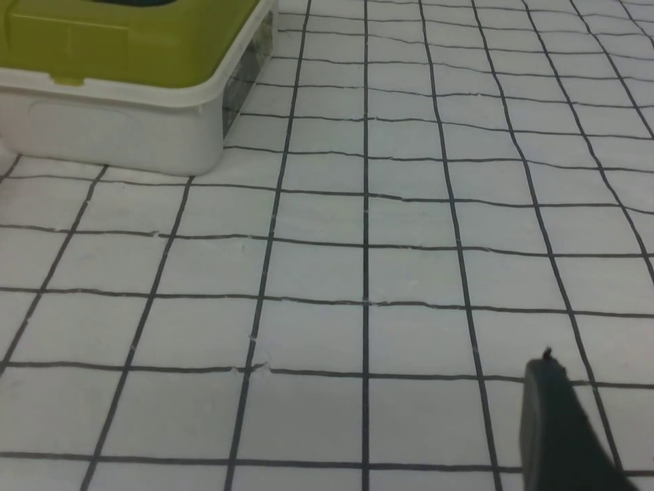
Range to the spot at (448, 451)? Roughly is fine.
27 centimetres
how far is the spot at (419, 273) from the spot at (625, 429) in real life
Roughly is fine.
13 centimetres
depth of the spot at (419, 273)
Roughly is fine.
35 centimetres
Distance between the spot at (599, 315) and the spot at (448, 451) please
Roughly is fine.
12 centimetres
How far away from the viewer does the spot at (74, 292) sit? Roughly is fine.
35 centimetres
